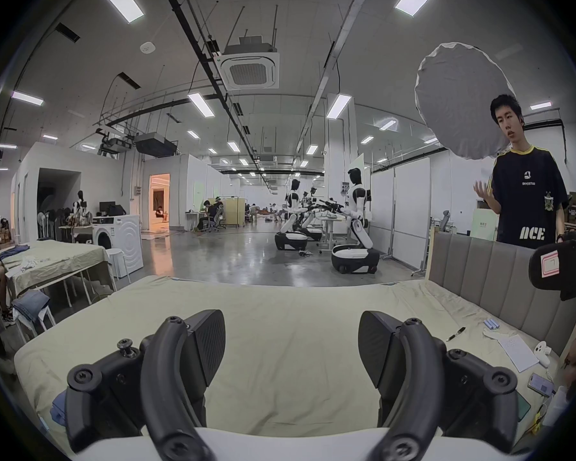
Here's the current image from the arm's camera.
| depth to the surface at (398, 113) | 18.9 feet. |
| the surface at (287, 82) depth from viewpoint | 16.0 feet. |
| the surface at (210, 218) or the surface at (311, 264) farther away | The surface at (210, 218). |
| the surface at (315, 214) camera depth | 16.9 feet. |
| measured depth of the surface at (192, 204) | 22.5 feet. |
